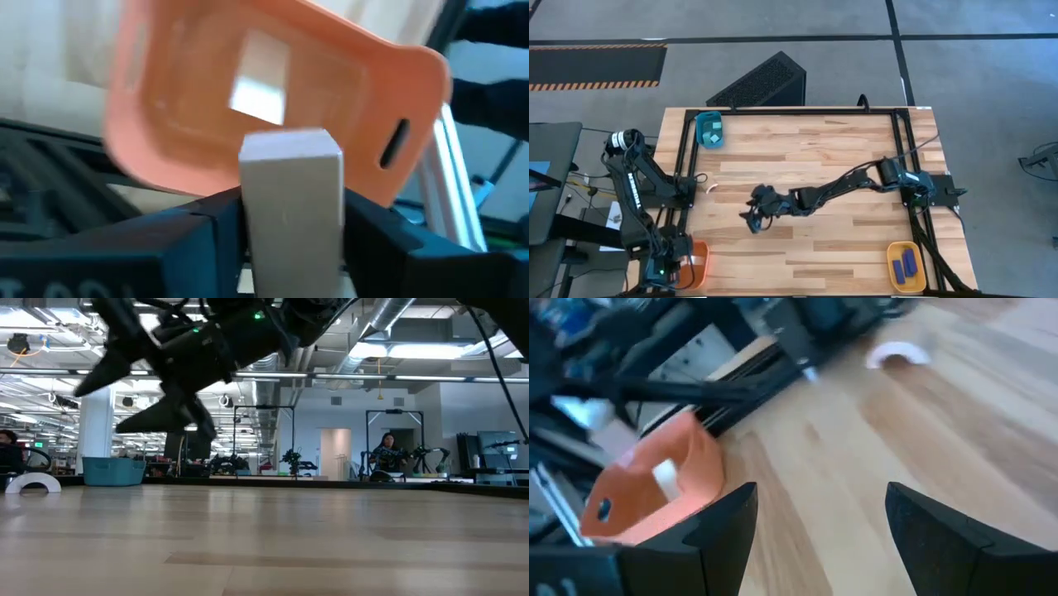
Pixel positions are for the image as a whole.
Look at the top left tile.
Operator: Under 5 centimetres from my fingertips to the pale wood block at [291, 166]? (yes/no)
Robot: Yes.
